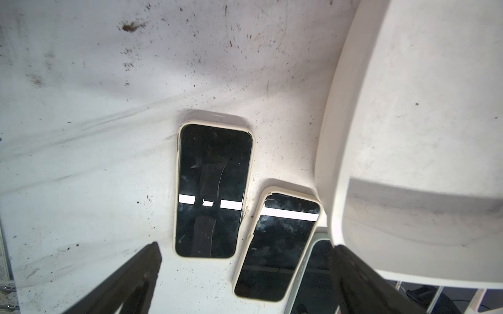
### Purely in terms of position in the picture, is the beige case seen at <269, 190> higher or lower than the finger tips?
In the picture, the beige case seen at <269, 190> appears higher than the finger tips.

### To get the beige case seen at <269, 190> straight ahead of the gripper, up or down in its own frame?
It's down.

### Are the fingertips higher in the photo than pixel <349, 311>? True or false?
True.

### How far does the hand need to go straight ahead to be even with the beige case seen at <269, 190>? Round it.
The beige case seen at <269, 190>: 0.10 m.

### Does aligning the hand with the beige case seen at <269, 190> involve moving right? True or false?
true

